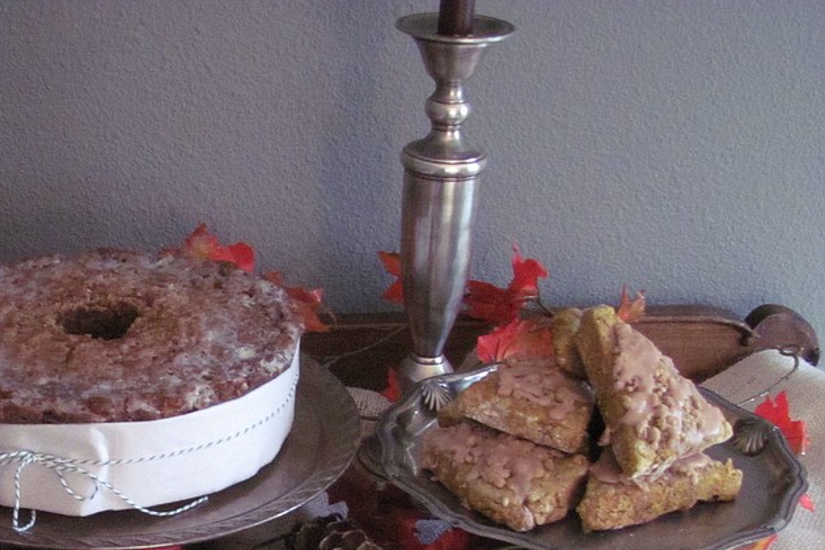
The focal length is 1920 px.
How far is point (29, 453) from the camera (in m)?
1.12
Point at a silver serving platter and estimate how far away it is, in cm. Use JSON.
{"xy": [115, 529], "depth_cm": 114.2}
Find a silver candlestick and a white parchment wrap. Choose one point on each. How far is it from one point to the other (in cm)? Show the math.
Silver candlestick: at (440, 191), depth ≈ 125.7 cm
White parchment wrap: at (102, 452), depth ≈ 111.8 cm
Difference across the image ≈ 27.7 cm
Depth difference = 125.7 − 111.8 = 13.9 cm
Total distance = √(difference across the image² + depth difference²) = √(27.7² + 13.9²) = 31.0 cm
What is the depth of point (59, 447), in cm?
111.7
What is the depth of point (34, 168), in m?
1.39
